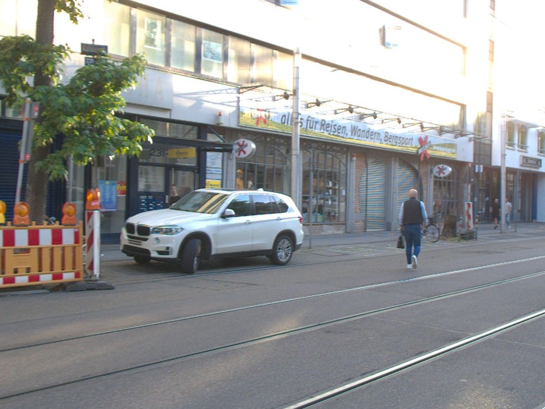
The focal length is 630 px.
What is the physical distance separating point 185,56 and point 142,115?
3151 millimetres

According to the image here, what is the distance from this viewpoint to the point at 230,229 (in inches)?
559

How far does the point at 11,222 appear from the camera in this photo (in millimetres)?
16149

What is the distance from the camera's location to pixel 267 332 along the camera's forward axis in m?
7.65

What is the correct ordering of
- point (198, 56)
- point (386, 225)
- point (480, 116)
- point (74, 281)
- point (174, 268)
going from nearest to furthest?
1. point (74, 281)
2. point (174, 268)
3. point (198, 56)
4. point (386, 225)
5. point (480, 116)

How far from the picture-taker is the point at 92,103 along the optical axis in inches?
446

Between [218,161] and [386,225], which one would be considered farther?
[386,225]

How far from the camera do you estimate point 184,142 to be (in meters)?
21.2

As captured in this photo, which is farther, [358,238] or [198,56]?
[358,238]

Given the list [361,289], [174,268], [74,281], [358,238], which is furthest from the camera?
[358,238]

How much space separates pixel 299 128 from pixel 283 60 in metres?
5.91

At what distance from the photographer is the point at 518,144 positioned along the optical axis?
41.8 m

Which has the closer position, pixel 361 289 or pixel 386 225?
pixel 361 289

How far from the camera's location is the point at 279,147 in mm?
23833

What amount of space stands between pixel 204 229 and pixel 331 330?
6178mm

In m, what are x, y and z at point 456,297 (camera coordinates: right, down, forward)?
(3.16, 1.52, 10.86)

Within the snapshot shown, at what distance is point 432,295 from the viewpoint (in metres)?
11.0

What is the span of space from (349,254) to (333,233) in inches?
276

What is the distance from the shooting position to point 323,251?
1998cm

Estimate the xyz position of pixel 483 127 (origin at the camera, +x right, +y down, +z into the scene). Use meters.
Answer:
(13.22, -4.58, 39.23)

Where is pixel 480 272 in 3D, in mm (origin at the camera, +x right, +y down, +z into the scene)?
(4887, 1518, 14766)

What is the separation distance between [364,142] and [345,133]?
4.76ft

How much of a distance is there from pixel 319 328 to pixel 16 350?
3497 millimetres
